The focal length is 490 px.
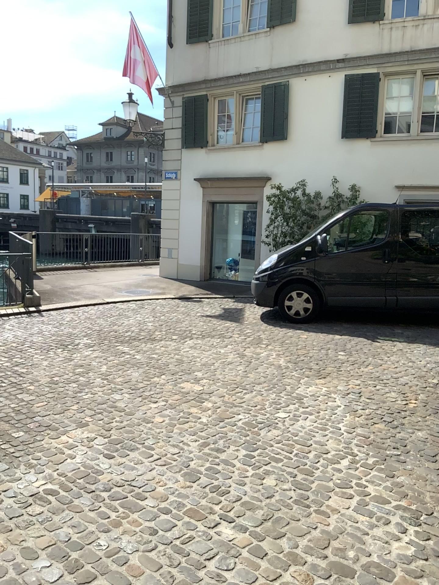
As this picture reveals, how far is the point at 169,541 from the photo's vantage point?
7.55ft

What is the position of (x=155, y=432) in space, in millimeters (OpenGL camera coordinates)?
(-468, -1016, -3531)

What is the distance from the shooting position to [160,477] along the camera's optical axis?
289 centimetres

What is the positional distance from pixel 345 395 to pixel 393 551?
2.15 m

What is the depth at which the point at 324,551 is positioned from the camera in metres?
2.26

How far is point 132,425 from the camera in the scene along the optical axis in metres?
3.63

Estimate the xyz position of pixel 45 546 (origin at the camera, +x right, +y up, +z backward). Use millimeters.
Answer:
(-806, -1178, -2262)

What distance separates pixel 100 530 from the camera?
238cm

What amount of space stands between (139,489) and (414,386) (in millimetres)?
3010

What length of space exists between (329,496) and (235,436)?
91 centimetres

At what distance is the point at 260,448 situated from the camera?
10.8ft

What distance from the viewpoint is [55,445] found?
3273 millimetres

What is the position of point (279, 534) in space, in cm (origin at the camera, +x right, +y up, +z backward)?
(28, -118, -237)

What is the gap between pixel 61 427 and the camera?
3547mm

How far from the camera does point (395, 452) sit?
331 centimetres
